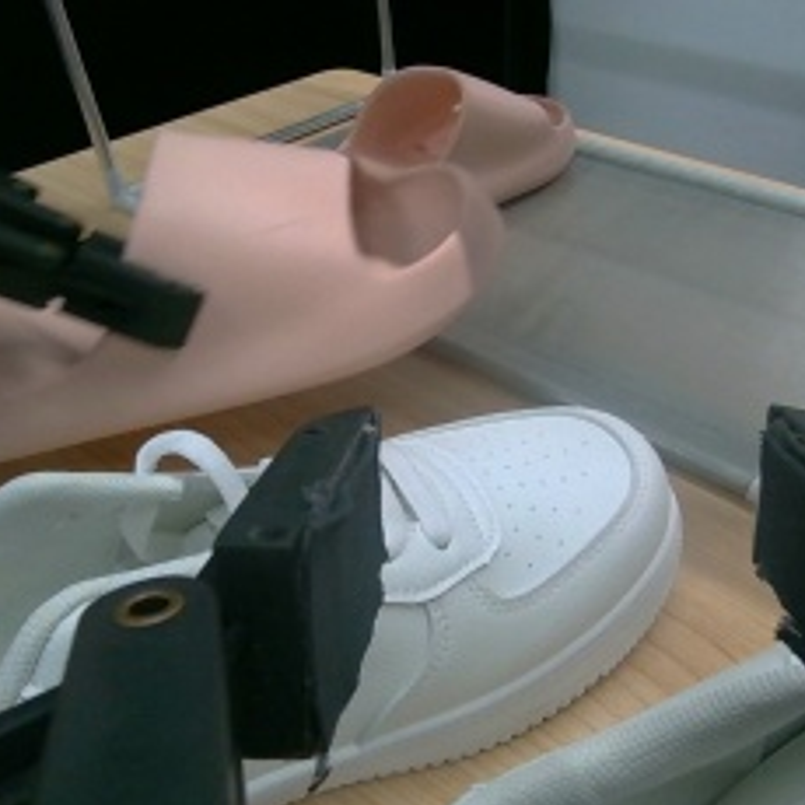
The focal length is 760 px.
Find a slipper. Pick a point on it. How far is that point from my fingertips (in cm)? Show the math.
Where the fingertips would meet: pixel (565, 463), depth ≈ 11.2 cm
Slipper: pixel (439, 113), depth ≈ 48.4 cm
Ahead = object depth - fingertip depth = 48.4 - 11.2 = 37.2 cm
Right of the fingertips ≈ -5.1 cm
Down from the fingertips ≈ -20.1 cm
Straight-line distance = sqrt(ahead^2 + right^2 + down^2) = sqrt(37.2^2 + (-5.1)^2 + (-20.1)^2) = 42.6 cm
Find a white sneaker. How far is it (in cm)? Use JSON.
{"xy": [530, 505], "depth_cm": 22.1}
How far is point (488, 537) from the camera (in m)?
0.206
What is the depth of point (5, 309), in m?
0.276
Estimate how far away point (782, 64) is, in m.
1.613
